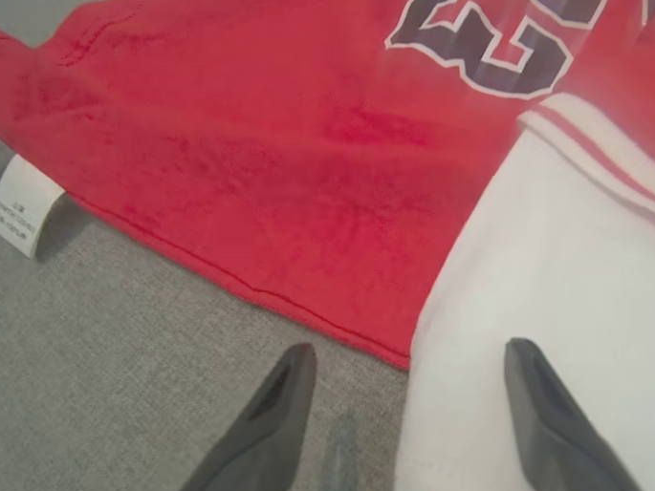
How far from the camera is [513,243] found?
0.394 ft

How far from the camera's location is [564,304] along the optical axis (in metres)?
0.109

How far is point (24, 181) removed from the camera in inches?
7.73

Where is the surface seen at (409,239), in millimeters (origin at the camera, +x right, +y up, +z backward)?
(26, 2, -147)

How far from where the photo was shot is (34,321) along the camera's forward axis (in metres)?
0.182

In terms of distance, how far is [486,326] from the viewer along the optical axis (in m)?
0.110

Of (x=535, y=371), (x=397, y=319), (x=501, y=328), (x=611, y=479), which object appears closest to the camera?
(x=611, y=479)

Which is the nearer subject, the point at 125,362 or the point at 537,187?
the point at 537,187

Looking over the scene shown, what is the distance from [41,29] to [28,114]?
166 millimetres

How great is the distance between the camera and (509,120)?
0.519ft

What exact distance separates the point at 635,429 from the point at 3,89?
24.0cm

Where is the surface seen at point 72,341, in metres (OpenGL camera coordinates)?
(-0.085, -0.033, -0.171)

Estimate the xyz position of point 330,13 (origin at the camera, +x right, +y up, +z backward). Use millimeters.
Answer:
(2, 107, -226)

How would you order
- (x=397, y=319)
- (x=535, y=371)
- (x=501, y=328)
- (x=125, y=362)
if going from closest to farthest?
(x=535, y=371) → (x=501, y=328) → (x=397, y=319) → (x=125, y=362)

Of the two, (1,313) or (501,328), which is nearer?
(501,328)

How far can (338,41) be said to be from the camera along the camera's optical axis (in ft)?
0.699

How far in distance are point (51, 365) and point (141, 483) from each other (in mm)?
58

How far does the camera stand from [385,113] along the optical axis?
0.581 ft

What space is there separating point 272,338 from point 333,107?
0.094m

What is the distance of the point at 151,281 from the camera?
0.569 ft

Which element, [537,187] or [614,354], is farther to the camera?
[537,187]

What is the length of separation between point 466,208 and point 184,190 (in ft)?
0.336

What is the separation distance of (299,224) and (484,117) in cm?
7.5
